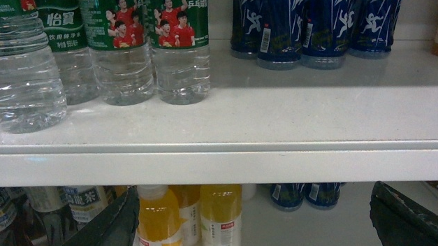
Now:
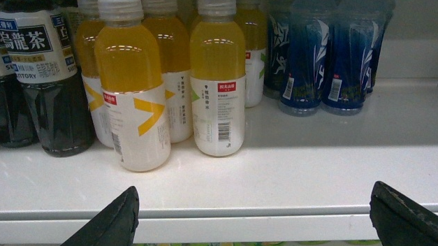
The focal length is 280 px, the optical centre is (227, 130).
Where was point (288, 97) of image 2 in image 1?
[277, 199]
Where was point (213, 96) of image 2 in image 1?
[217, 232]
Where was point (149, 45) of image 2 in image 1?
[172, 207]
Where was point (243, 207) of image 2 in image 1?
out of view
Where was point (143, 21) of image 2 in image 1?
hidden
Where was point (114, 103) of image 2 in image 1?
out of view
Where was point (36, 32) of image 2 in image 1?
[90, 193]
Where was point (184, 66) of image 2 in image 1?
[195, 203]
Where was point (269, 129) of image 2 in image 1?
[261, 230]
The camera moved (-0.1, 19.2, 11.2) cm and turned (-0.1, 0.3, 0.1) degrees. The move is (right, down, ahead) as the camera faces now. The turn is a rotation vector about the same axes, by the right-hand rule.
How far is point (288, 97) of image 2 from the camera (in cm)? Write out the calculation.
Same point in image 1: (277, 199)
Lens distortion: small
Without the rotation = (277, 199) rotated by (0.1, -0.3, -0.1) degrees = (276, 198)
Parallax in y = 198 - 97 = 101 px
Pixels from centre = 198 - 130 = 68 px
Depth = (focal length * move down - pixels from centre * move ahead) / parallax = (280 * 19.2 - 68 * 11.2) / 101 = (5376 - 761.6) / 101 = 4614.4 / 101 = 45.7 cm
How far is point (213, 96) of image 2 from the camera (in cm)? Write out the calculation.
Same point in image 1: (217, 232)
Lens distortion: small
Without the rotation = (217, 232) rotated by (0.1, -0.3, -0.1) degrees = (216, 231)
Parallax in y = 231 - 96 = 135 px
Pixels from centre = 231 - 130 = 101 px
Depth = (focal length * move down - pixels from centre * move ahead) / parallax = (280 * 19.2 - 101 * 11.2) / 135 = (5376 - 1131.2) / 135 = 4244.8 / 135 = 31.4 cm
